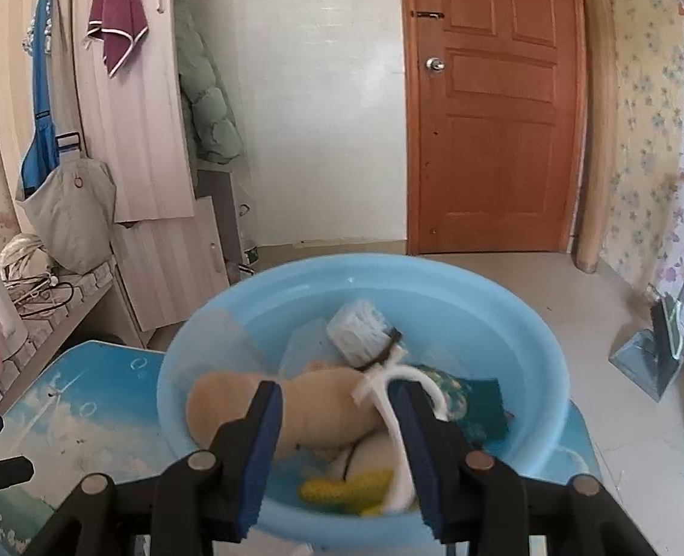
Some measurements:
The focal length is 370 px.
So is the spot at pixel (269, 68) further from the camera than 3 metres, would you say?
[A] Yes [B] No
B
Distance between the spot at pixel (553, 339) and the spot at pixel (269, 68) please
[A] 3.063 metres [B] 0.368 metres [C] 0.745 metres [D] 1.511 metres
D
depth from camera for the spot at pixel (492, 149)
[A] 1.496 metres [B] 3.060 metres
A
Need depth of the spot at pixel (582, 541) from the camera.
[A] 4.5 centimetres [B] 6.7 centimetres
A
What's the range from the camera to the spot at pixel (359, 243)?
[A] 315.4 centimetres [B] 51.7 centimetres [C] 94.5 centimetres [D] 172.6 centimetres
D
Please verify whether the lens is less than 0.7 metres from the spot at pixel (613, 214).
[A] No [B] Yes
A
